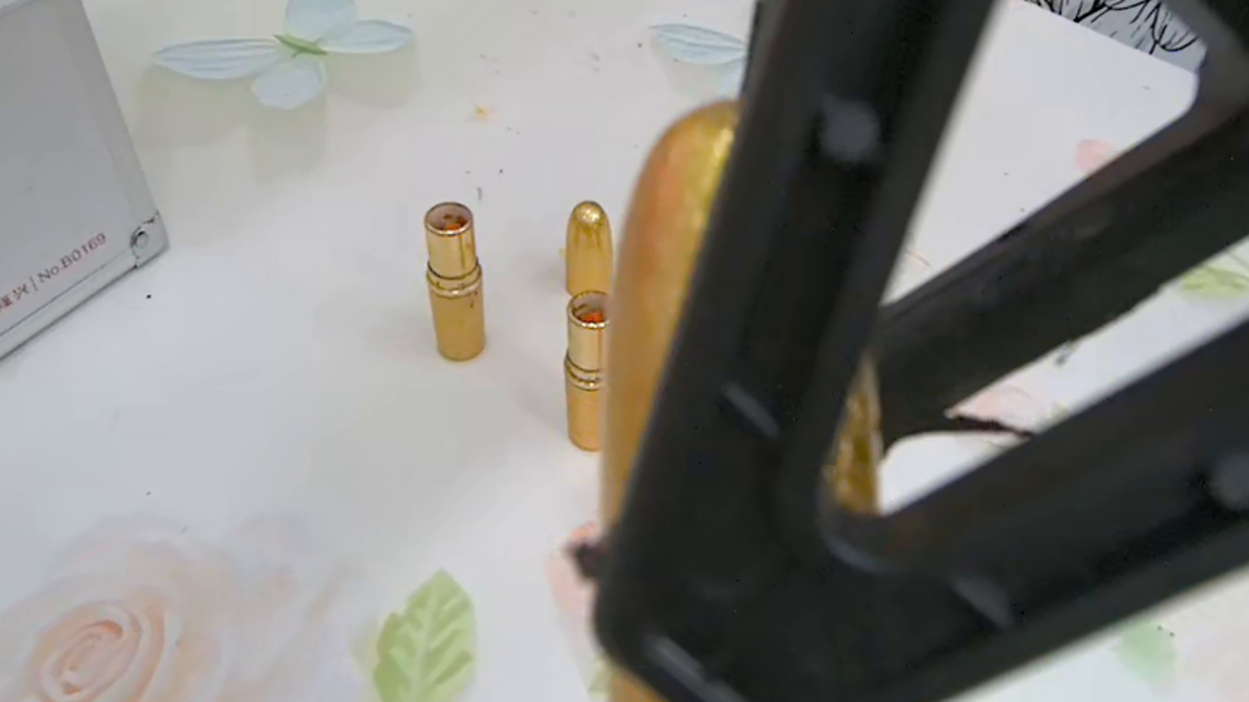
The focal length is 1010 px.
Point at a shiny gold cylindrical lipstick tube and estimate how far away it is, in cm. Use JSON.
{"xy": [446, 225], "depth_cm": 35.6}
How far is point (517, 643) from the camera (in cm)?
31.3
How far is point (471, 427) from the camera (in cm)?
36.7
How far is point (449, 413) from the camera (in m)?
0.369
